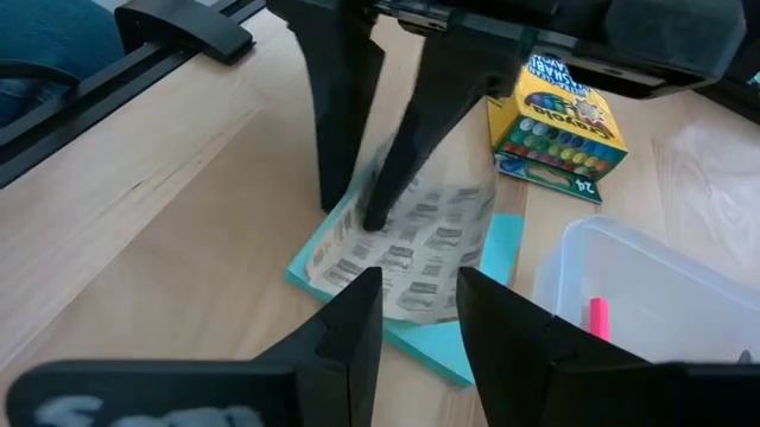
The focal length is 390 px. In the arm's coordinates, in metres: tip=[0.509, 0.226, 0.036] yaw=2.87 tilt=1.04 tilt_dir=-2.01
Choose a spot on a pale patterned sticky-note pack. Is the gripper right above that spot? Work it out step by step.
Pale patterned sticky-note pack: at (409, 242)
Spot straight below the gripper: (379, 331)
Error right in the image: about 0.011 m
Error up in the image: about 0.038 m
Image right, in the arm's axes = (cos(yaw), sin(yaw)) = (cos(2.87), sin(2.87)) = (-0.963, 0.268)
Image up, in the arm's axes = (-sin(yaw), cos(yaw)) = (-0.268, -0.963)
Move = error right * image right + error up * image up = 0.011 * (-0.963, 0.268) + 0.038 * (-0.268, -0.963) = (-0.021, -0.034) m
New position = tip + move = (0.509, 0.226) + (-0.021, -0.034) = (0.488, 0.192) m
Length of the move = sqrt((-0.021)^2 + (-0.034)^2) = 0.040 m
Lined up (within 0.02 m)? 0.040 >= 0.02, so no
